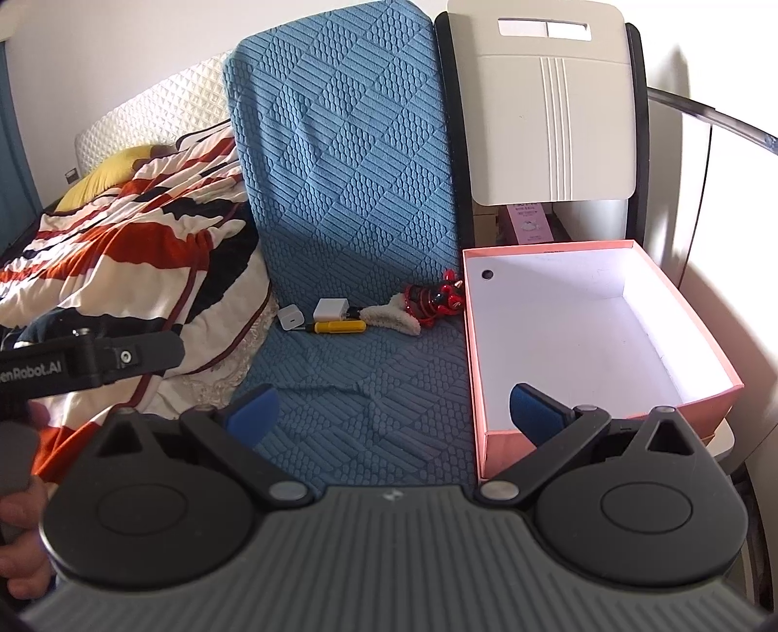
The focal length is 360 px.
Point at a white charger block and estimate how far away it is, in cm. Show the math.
Location: (330, 310)
Opposite edges: (314, 310), (348, 308)
Apparent size = sqrt((348 - 314)**2 + (310 - 308)**2) = 34 px
True size ~ 6.1 cm
Distance from the camera = focal length * true size / apparent size = 360 * 6.1 / 34 = 64.6 cm
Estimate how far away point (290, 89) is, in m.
0.462
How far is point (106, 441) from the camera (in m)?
0.060
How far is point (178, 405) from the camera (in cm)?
41.4
